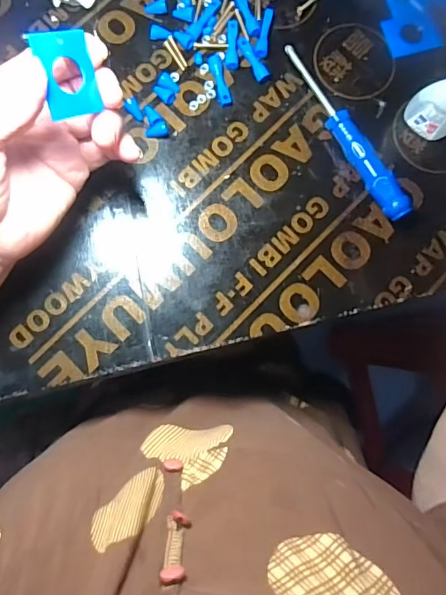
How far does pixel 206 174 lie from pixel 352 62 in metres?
0.15

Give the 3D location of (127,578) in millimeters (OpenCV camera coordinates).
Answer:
(-43, 125, 209)

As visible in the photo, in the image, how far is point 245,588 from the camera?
20.5 cm

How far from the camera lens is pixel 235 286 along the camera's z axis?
330mm

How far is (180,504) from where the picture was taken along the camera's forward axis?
10.06 inches

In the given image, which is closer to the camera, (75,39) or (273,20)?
(75,39)

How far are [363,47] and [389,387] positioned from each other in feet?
2.50

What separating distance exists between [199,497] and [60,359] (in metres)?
0.13

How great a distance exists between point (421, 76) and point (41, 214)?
11.97 inches

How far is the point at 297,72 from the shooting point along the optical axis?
34.9cm

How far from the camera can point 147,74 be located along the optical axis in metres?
0.34

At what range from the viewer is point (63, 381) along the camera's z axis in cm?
31.1

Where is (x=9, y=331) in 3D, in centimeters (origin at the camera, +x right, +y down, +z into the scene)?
(-14.7, 2.3, 30.8)

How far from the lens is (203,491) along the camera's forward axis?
0.26 meters

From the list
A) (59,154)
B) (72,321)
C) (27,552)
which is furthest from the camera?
(72,321)

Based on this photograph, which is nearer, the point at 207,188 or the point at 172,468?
the point at 172,468

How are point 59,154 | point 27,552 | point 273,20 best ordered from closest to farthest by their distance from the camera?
point 27,552
point 59,154
point 273,20

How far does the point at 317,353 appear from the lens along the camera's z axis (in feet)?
3.50

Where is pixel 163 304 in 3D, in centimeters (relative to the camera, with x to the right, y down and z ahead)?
(-4.2, 0.4, 32.4)

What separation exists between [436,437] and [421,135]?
231mm

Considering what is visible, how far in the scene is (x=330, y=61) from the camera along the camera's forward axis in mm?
355

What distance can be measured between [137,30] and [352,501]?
0.35 m
